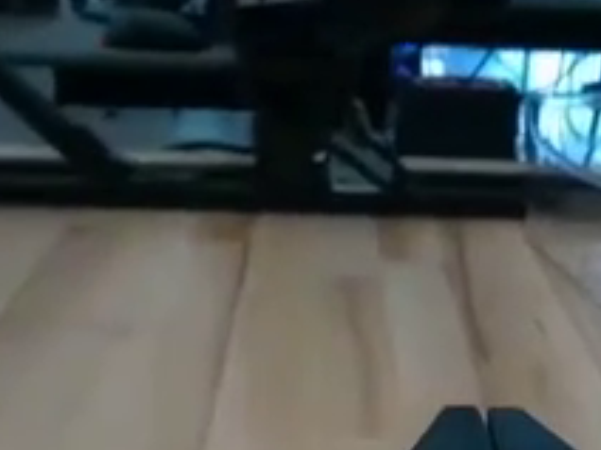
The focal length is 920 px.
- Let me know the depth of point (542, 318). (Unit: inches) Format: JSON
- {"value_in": 22.0}
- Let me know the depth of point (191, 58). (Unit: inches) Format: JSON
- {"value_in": 41.1}
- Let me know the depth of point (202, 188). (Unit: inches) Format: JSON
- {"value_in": 29.1}
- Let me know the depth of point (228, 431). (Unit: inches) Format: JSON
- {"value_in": 17.0}
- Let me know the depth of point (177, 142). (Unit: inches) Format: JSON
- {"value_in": 37.7}
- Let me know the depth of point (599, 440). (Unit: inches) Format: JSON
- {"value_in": 16.7}
